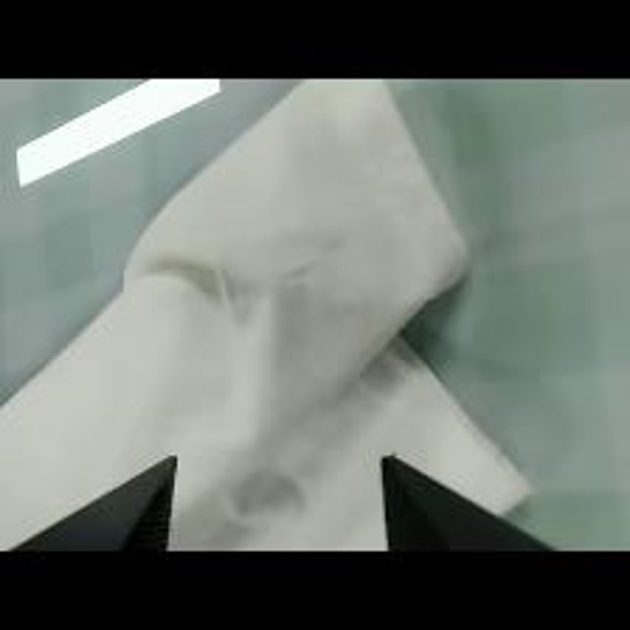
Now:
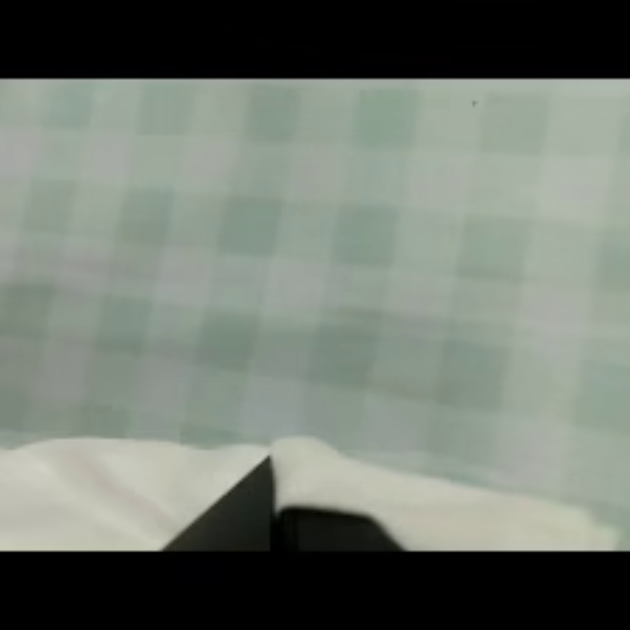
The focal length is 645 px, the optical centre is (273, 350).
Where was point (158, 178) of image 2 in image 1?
out of view
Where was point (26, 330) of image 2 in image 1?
out of view
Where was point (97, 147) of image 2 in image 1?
out of view
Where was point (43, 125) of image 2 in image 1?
out of view
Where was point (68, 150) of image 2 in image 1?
out of view
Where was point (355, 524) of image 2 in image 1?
on the gripper
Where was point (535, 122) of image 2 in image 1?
out of view
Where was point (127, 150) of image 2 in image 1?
out of view
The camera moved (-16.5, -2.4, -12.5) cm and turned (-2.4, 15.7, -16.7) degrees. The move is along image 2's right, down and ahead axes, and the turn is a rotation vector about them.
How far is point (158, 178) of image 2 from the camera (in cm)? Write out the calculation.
Same point in image 1: out of view, so can't triangulate
Estimated depth: about 45.6 cm
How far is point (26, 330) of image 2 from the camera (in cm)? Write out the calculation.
Same point in image 1: out of view, so can't triangulate
Estimated depth: about 46.8 cm
